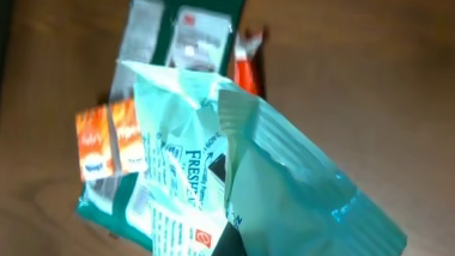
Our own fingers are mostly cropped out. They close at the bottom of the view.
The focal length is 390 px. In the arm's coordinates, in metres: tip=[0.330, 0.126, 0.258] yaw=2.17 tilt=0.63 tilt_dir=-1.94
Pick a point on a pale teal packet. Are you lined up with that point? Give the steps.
Pale teal packet: pixel (254, 178)
Going straight down, the gripper lands at: (377, 167)
Error right in the image ≈ 0.003 m
Error up in the image ≈ 0.017 m (as if seen from straight overhead; perspective puts the point's pixel below the landing spot)
Image right, in the arm's axes = (cos(yaw), sin(yaw)) = (cos(2.17), sin(2.17)) = (-0.564, 0.826)
Image up, in the arm's axes = (-sin(yaw), cos(yaw)) = (-0.826, -0.564)
Move = error right × image right + error up × image up = 0.003 × (-0.564, 0.826) + 0.017 × (-0.826, -0.564) = (-0.016, -0.007) m
Target = tip + move = (0.330, 0.126) + (-0.016, -0.007) = (0.314, 0.119) m
Length of the move = √((-0.016)² + (-0.007)²) = 0.017 m
Lined up (within 0.02 m)? 0.017 < 0.02, so yes
